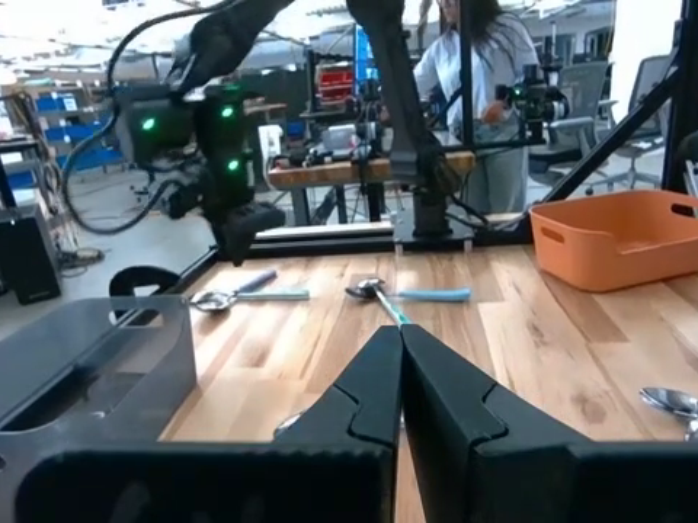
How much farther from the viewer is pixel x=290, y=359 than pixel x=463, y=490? 16.4 inches
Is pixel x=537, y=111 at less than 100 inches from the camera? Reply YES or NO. YES
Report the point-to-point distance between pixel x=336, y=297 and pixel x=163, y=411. 11.1 inches
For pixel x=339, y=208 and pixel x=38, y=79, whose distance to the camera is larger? Pixel x=38, y=79
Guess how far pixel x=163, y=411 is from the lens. 14.9 inches
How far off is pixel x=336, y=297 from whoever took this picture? 24.2 inches
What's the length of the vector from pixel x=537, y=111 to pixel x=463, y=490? 71.9 inches
